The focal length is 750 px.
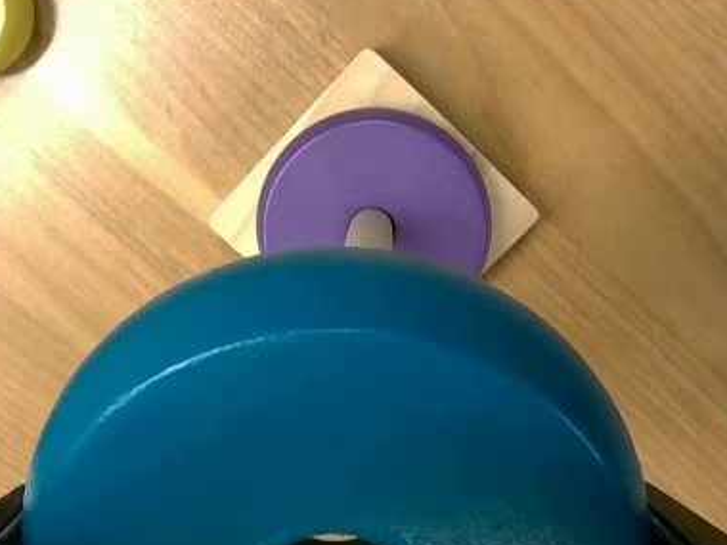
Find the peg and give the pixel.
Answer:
(372, 230)

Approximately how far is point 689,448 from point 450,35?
0.187 metres

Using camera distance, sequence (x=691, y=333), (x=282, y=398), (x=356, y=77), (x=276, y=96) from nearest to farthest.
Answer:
(x=282, y=398)
(x=356, y=77)
(x=276, y=96)
(x=691, y=333)

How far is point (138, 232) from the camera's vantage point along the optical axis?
28.2 centimetres

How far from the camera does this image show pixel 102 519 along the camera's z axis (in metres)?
0.072

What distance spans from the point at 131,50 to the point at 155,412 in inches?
8.94

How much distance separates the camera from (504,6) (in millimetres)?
258

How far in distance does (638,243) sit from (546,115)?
6.0cm

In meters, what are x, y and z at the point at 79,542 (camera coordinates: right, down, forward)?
(-0.028, 0.027, 0.073)

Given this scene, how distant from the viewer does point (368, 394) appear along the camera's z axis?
68mm

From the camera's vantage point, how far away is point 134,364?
7.0 cm

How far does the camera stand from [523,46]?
0.858 feet

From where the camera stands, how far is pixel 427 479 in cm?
7.1

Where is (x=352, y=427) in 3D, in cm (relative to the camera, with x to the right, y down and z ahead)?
(-0.1, 1.4, 6.9)

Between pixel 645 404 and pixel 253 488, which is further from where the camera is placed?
pixel 645 404

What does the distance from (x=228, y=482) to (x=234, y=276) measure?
20 mm

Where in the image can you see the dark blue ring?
(335,368)

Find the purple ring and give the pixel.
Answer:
[402,165]

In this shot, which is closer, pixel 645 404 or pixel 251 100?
pixel 251 100

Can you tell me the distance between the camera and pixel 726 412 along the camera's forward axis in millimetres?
297
